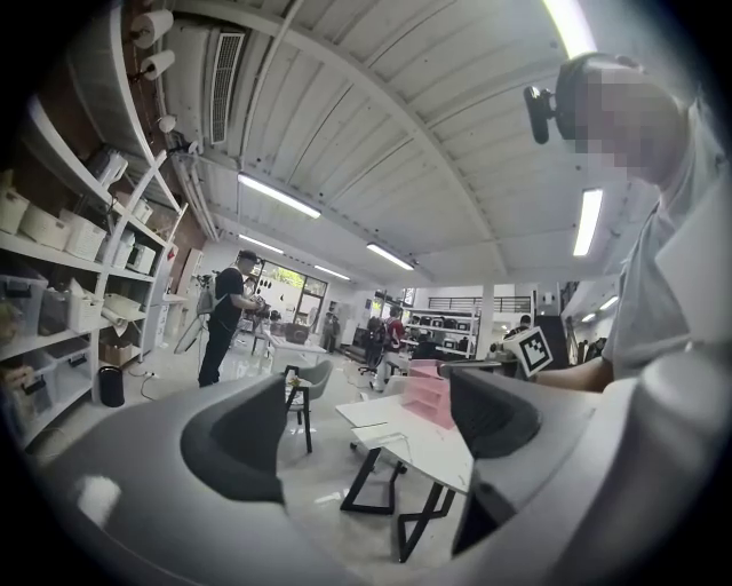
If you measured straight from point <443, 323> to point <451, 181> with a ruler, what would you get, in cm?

296

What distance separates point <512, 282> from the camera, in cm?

304

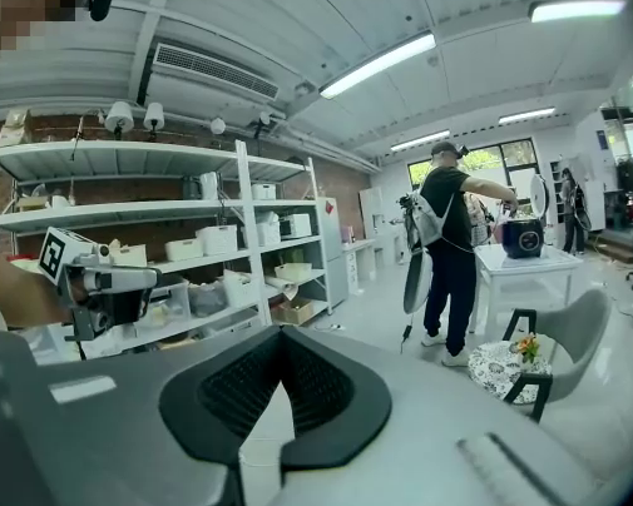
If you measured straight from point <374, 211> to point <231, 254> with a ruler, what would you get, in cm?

396

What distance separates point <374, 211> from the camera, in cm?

458

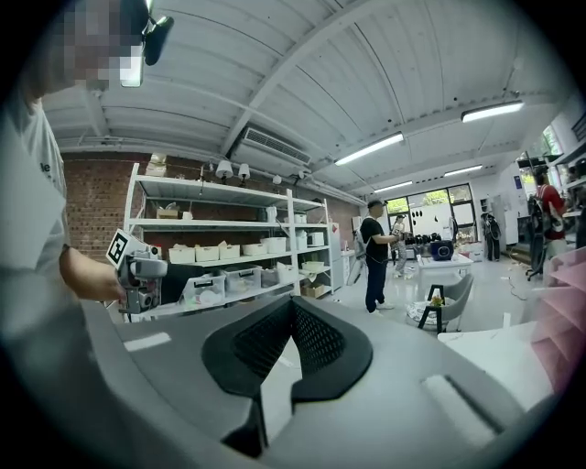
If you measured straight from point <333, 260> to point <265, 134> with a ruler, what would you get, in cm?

260

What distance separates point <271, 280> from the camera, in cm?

171

